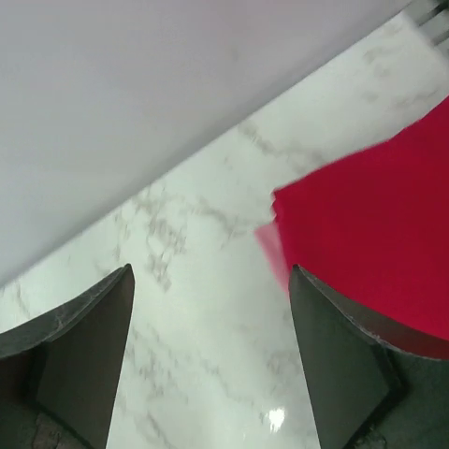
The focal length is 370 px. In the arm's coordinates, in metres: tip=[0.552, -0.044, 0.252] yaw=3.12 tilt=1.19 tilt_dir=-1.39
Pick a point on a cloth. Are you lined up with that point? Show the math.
Cloth: at (405, 224)
Spot straight below the gripper: (324, 306)
Offset right in the picture ≈ 0.077 m
Offset up in the picture ≈ 0.048 m
Picture right, in the arm's axes = (cos(yaw), sin(yaw)) = (cos(3.12), sin(3.12)) = (-1.000, 0.022)
Picture up, in the arm's axes = (-sin(yaw), cos(yaw)) = (-0.022, -1.000)
Move = offset right × picture right + offset up × picture up = 0.077 × (-1.000, 0.022) + 0.048 × (-0.022, -1.000) = (-0.078, -0.046) m
Target = tip + move = (0.552, -0.044) + (-0.078, -0.046) = (0.474, -0.090) m
Distance to move = √((-0.078)² + (-0.046)²) = 0.091 m
Lined up (within 0.02 m)? 0.091 ≥ 0.02, so no
